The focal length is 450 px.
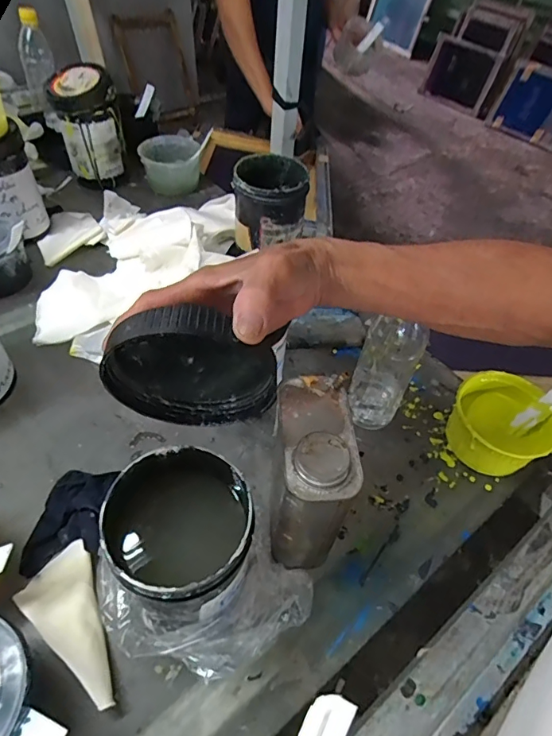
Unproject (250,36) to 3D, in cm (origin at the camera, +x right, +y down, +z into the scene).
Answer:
(-5.8, -77.2, 105.5)

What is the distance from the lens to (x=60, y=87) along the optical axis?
726mm

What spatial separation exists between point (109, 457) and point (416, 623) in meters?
0.925

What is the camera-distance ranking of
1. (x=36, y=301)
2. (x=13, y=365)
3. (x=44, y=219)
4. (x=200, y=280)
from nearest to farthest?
(x=200, y=280) → (x=13, y=365) → (x=36, y=301) → (x=44, y=219)

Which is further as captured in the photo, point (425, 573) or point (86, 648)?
point (425, 573)

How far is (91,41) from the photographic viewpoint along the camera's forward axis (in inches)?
88.20

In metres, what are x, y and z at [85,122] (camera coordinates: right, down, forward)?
(-0.311, -0.401, 0.740)

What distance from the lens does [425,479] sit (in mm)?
513

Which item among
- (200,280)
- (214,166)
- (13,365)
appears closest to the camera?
(200,280)

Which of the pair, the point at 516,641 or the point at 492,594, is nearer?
the point at 516,641

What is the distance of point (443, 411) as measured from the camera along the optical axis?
1.868ft

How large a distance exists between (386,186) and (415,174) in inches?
5.76

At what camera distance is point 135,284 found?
650 mm

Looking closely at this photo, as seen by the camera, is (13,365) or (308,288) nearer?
(308,288)

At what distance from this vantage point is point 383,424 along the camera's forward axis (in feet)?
1.847

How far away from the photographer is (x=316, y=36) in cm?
141.8

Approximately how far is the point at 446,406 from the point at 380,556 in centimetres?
21.4

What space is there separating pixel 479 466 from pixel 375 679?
78.8cm

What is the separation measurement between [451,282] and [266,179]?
0.440 m

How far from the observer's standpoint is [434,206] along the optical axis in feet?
7.232

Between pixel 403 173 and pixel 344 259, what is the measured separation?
2159mm

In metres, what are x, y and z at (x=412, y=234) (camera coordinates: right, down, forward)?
(0.636, -0.622, 2.117)

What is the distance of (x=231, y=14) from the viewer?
1.049 m
